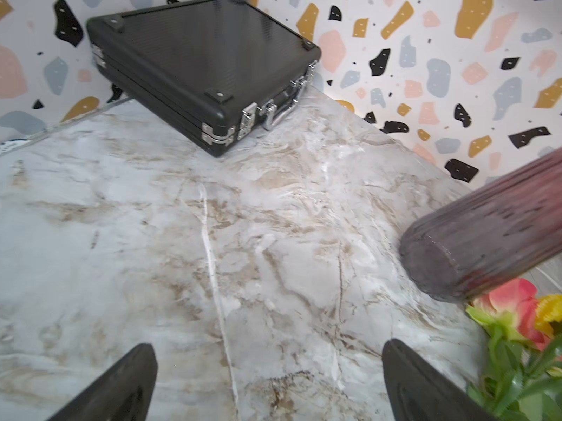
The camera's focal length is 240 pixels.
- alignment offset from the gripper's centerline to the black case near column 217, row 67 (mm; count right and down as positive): -64, -112
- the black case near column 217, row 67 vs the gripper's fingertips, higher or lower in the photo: higher
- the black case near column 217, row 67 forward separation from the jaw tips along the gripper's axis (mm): 283
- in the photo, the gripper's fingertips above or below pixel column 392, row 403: above
